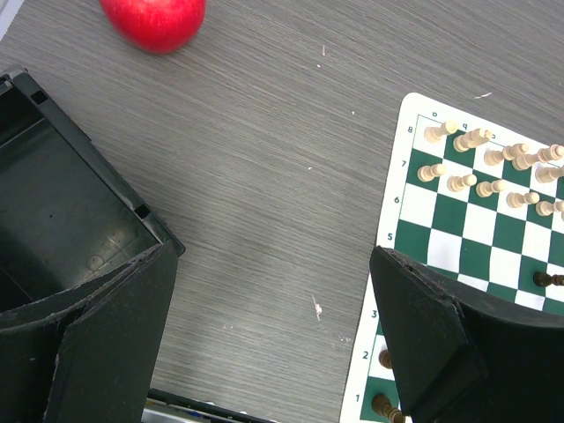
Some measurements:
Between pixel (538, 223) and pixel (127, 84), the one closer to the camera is pixel (127, 84).
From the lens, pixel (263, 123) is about 31.0 cm away.
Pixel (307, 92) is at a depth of 32.3 cm.
